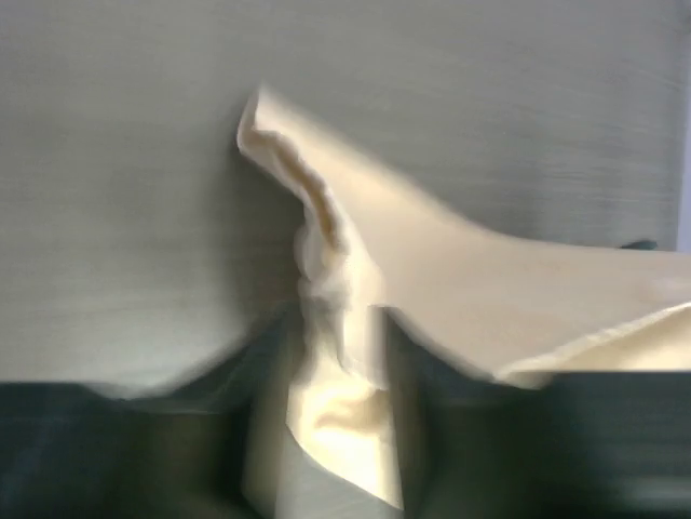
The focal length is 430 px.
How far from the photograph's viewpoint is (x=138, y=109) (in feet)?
0.903

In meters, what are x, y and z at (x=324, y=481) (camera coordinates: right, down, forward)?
(-0.020, 0.194, 0.372)

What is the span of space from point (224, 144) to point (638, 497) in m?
0.313

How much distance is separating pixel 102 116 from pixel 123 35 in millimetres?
54

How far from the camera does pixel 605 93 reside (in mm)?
540

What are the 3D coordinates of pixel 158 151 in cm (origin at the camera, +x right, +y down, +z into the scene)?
(-12.7, -7.4, 28.3)

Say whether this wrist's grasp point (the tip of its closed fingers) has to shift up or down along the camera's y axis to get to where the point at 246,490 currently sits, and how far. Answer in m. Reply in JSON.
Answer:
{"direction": "down", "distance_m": 0.019}

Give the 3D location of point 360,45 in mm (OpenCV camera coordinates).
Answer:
(11, -181, 353)

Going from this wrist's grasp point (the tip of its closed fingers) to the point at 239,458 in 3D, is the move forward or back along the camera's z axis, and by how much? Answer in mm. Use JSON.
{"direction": "back", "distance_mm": 89}

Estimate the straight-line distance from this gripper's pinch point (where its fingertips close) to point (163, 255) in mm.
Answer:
189

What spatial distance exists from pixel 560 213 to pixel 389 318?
46.6 cm

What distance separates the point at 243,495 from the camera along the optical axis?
71 millimetres

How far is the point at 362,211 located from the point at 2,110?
0.245 meters

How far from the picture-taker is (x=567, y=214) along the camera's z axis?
1.700 ft

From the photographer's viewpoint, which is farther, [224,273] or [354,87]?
[354,87]

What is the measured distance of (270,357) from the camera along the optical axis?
0.093 meters

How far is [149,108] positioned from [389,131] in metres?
0.195

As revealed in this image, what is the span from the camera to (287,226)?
33.5 centimetres

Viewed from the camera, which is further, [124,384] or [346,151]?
[346,151]

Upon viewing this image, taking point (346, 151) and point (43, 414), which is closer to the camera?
point (43, 414)

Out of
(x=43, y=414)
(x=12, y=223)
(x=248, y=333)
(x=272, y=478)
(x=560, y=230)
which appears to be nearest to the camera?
(x=43, y=414)

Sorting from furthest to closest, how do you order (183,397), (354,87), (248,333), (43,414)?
(354,87) → (248,333) → (183,397) → (43,414)

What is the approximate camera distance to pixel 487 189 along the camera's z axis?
1.455ft

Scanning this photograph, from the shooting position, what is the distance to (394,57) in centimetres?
37.2

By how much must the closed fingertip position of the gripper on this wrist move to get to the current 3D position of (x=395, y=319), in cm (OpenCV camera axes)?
(1.8, -0.2, -2.7)

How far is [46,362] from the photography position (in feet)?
0.858

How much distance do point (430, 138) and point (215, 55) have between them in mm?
202
